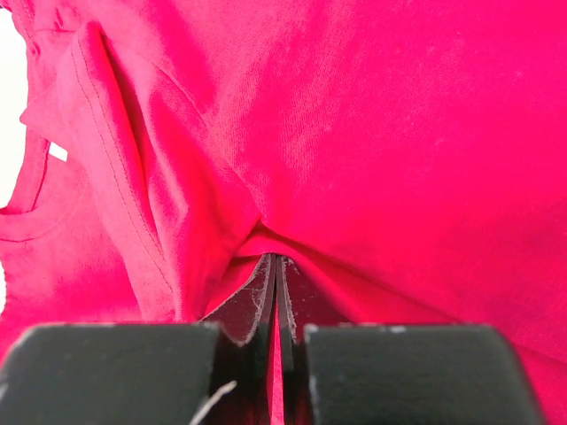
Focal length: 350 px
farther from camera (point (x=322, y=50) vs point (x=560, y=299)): Point (x=322, y=50)
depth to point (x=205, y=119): 15 centimetres
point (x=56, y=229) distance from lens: 24 centimetres
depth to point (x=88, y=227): 22 centimetres
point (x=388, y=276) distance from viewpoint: 13 centimetres
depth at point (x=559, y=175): 10 centimetres
